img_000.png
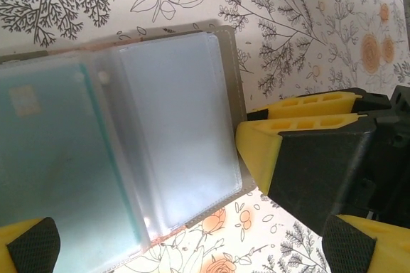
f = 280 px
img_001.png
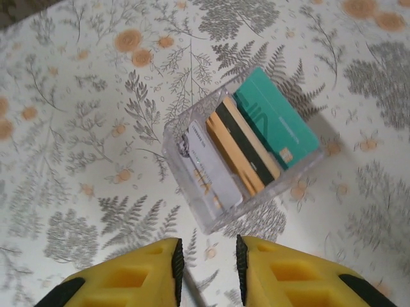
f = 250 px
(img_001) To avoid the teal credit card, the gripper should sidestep left.
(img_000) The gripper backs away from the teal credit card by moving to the right.
